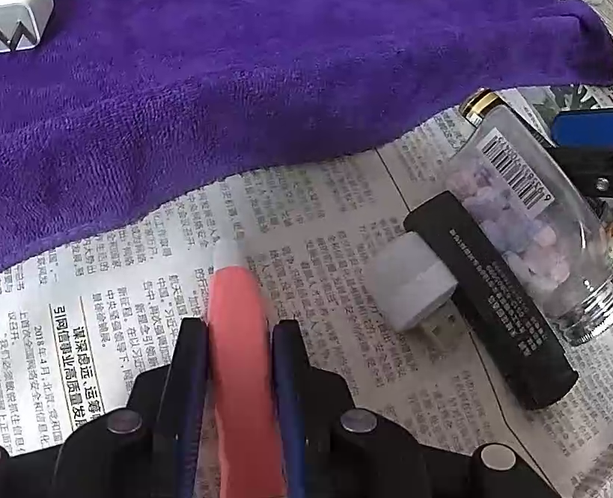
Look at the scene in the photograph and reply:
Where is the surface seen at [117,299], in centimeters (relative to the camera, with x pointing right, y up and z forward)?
(-5.4, -1.5, 12.5)

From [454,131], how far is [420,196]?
4.0 cm

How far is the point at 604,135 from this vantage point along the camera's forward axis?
172 millimetres

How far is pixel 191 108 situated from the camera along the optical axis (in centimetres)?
12.0

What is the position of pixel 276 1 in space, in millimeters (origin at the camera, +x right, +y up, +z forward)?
(-11, 116, 195)

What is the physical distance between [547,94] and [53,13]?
24.9 centimetres

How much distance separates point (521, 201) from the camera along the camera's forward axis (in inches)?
5.38

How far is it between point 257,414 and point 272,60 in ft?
0.322

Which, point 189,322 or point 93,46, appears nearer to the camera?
point 189,322

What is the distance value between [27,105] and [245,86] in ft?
0.290

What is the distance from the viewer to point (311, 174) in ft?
0.515

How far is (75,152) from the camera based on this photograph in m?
0.110

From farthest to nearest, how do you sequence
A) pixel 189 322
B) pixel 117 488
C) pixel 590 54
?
pixel 590 54, pixel 189 322, pixel 117 488

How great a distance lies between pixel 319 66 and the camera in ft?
0.429

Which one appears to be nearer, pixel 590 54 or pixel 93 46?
pixel 93 46

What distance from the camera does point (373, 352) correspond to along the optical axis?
13.2 cm

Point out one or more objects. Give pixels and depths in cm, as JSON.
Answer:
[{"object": "coral-pink plastic tube", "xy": [243, 394], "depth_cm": 10.4}]

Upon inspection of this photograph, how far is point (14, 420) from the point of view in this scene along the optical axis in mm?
102
